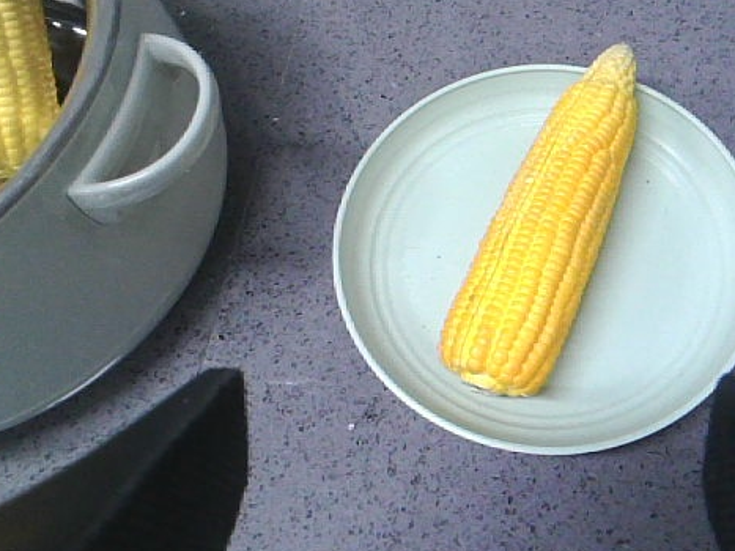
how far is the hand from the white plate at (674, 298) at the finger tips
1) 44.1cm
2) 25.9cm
2
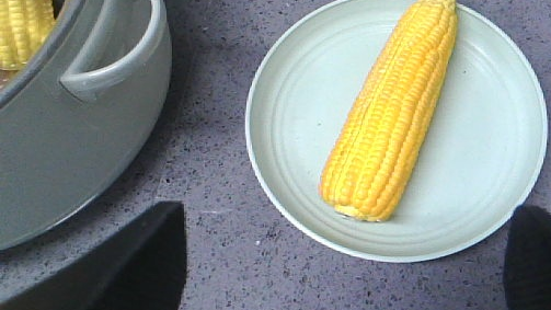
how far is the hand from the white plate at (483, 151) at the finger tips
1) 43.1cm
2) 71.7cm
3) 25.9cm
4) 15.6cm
3
